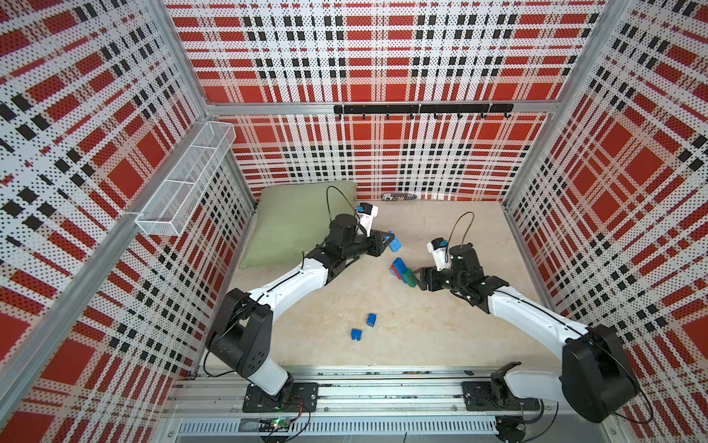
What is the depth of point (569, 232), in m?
0.906
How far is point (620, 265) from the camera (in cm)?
72.3
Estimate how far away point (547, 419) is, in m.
0.702
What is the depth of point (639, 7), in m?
0.669
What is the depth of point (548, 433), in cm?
68.3
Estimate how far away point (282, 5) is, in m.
0.715
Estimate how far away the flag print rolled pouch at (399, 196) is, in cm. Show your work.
Actual span ≈ 15.6 cm
Edges: (382, 196), (416, 196)
Span in the image = 416 - 382 = 34 px
Focal length ≈ 270 px
Distance from the camera = focal length * actual span / span in the image = 270 * 15.6 / 34 = 123.9 cm
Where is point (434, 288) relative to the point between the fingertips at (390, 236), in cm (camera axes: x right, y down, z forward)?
12.2, 14.4, -6.4
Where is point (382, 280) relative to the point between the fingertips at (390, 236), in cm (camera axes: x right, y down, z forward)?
-1.6, 16.6, 16.2
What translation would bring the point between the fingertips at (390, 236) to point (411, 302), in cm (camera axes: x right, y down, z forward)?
8.1, 23.2, 10.4
